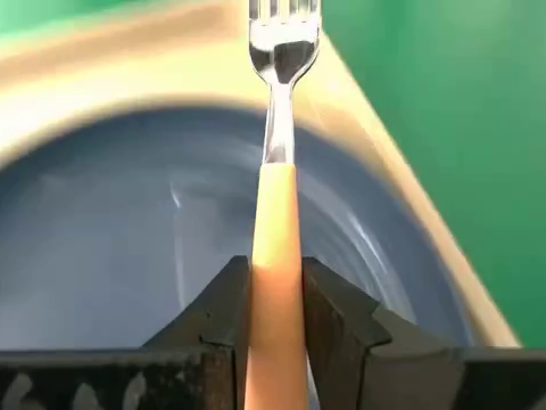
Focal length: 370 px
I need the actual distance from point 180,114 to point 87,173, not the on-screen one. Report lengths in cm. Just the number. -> 6.8
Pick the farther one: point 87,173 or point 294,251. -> point 87,173
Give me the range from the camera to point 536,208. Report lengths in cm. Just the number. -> 22.4
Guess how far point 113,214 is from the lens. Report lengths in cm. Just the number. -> 20.8
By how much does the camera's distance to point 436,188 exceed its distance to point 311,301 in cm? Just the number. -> 14.7
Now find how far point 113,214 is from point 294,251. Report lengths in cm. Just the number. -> 14.7
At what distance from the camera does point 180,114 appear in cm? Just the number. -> 22.3
